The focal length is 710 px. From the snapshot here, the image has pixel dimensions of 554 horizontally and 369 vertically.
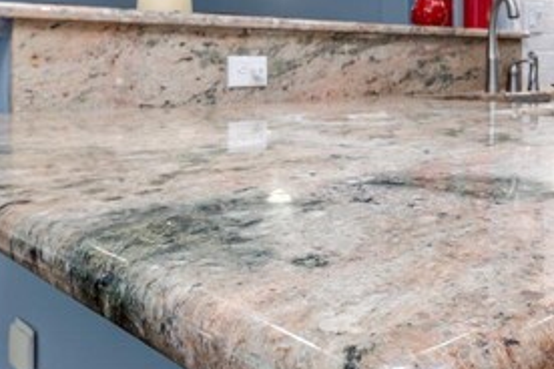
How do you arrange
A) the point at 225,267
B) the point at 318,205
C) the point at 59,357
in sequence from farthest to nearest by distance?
the point at 59,357 → the point at 318,205 → the point at 225,267

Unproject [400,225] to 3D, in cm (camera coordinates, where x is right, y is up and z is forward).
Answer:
(8, -2, 43)

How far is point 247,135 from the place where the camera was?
950 millimetres

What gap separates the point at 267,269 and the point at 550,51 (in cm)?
287

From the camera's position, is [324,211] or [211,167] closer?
[324,211]

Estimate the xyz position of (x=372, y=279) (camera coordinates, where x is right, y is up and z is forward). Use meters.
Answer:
(0.04, -0.04, 0.32)

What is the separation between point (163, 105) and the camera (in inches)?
59.8

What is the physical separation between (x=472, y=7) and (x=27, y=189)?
2311mm

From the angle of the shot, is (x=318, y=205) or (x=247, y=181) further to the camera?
(x=247, y=181)

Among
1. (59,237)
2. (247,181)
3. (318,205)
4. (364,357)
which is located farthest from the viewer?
(247,181)

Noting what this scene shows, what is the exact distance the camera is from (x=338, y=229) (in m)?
0.42

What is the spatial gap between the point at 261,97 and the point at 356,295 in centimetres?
142

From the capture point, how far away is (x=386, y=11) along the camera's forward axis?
5087 millimetres

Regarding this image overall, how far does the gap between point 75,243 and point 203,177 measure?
0.22 m

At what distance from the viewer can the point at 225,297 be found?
0.99 ft

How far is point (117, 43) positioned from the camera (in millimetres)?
1446

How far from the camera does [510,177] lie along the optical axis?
60 centimetres

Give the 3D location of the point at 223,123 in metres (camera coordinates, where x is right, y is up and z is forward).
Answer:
(-0.08, 0.10, 1.12)

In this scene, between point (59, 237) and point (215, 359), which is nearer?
point (215, 359)

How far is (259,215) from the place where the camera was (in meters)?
0.46

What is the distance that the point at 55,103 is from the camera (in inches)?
53.8

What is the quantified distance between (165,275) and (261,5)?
6.20 m

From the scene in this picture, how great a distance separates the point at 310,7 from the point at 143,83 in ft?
14.6
